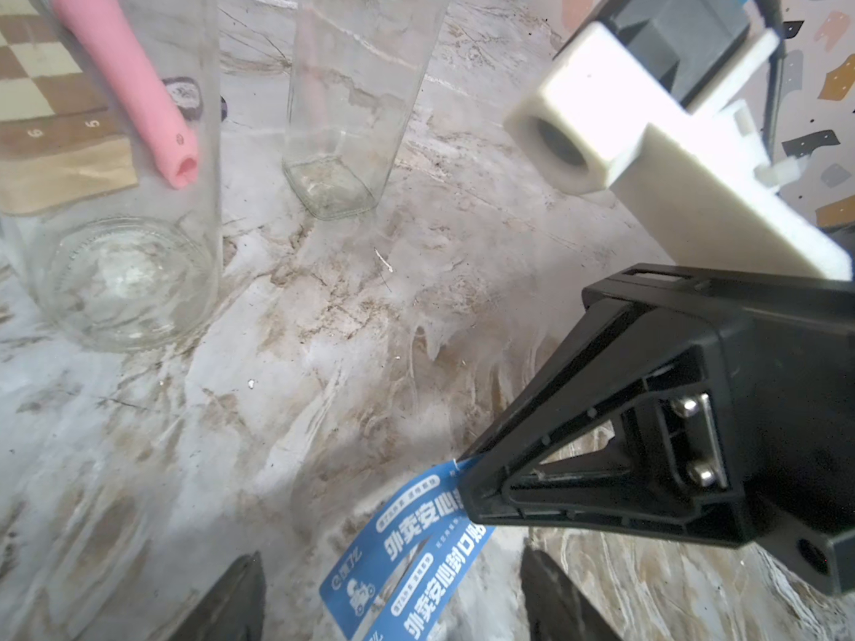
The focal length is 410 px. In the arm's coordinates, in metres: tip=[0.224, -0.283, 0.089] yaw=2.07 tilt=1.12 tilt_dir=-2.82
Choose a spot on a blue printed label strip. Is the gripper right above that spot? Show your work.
Blue printed label strip: at (421, 509)
Spot straight below the gripper: (357, 591)
Offset right in the image ≈ 0.018 m
Offset up in the image ≈ 0.021 m
Image right, in the arm's axes = (cos(yaw), sin(yaw)) = (cos(2.07), sin(2.07)) = (-0.479, 0.878)
Image up, in the arm's axes = (-sin(yaw), cos(yaw)) = (-0.878, -0.479)
Move = offset right × image right + offset up × image up = 0.018 × (-0.479, 0.878) + 0.021 × (-0.878, -0.479) = (-0.027, 0.006) m
Goal = tip + move = (0.224, -0.283) + (-0.027, 0.006) = (0.197, -0.277) m
Distance to move = √((-0.027)² + 0.006²) = 0.028 m
Lined up (within 0.02 m)? 0.028 ≥ 0.02, so no
